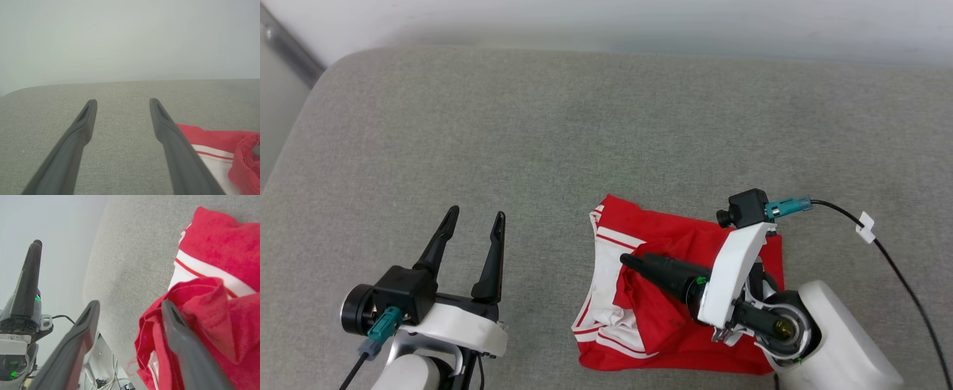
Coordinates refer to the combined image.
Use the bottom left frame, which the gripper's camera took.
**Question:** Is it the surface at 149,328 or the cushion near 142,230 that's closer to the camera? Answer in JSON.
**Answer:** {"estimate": "surface at 149,328"}

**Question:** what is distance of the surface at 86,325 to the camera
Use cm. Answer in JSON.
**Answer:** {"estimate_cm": 8.2}

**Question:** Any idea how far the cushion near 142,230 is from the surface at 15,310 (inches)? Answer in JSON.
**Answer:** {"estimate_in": 8.5}

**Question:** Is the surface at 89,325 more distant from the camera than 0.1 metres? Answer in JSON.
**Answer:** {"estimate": false}

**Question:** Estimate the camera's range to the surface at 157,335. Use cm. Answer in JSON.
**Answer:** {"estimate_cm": 12.0}

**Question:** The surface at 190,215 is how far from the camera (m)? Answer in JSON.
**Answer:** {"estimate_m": 0.183}

